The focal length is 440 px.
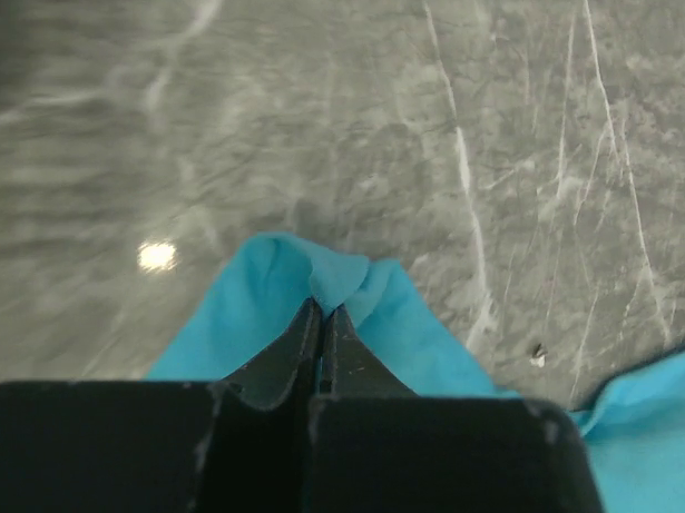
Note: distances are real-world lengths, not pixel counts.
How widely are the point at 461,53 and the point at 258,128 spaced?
0.110m

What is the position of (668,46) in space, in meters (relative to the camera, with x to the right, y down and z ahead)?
(0.194, -0.125, 0.256)

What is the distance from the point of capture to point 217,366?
0.584 feet

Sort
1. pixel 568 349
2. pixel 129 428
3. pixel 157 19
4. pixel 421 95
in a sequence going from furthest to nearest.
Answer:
1. pixel 568 349
2. pixel 421 95
3. pixel 157 19
4. pixel 129 428

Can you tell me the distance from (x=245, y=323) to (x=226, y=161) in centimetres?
6.9

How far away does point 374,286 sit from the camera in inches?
7.60

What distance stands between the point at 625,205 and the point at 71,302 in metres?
0.282

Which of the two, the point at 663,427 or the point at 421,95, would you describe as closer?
the point at 421,95

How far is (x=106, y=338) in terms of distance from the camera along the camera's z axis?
0.564 feet

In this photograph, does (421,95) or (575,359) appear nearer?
(421,95)

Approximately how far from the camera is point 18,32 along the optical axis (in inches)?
6.45

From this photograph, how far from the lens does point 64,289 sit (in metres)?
0.168

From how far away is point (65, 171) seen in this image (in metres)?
0.168

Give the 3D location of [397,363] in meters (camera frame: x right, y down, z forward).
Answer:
(0.025, 0.049, 0.198)

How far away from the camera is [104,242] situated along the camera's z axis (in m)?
0.172

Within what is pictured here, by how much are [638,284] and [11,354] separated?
309 mm

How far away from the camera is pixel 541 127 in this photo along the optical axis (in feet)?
0.756

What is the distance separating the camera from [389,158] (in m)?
0.206

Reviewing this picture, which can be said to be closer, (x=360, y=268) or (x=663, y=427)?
(x=360, y=268)

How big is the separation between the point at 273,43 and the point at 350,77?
0.037 meters

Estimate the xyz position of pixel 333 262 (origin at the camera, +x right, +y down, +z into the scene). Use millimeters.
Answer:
(-4, 2, 178)

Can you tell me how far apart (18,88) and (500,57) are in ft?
0.709

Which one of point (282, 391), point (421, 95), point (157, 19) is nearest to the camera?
point (282, 391)
